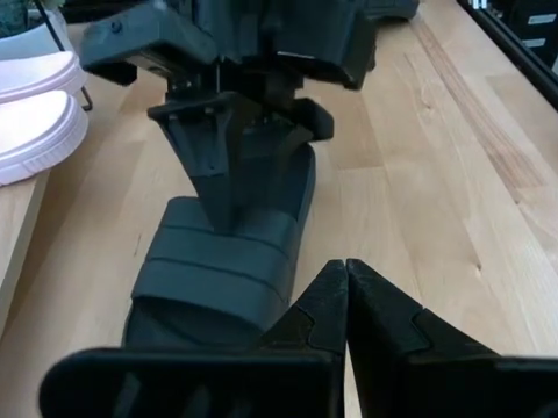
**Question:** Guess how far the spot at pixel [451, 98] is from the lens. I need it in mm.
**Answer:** 399

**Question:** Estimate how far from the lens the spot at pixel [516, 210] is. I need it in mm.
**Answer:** 282

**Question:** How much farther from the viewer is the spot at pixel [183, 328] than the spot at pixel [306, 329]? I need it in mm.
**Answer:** 137

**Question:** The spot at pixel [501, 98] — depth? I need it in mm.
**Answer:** 389

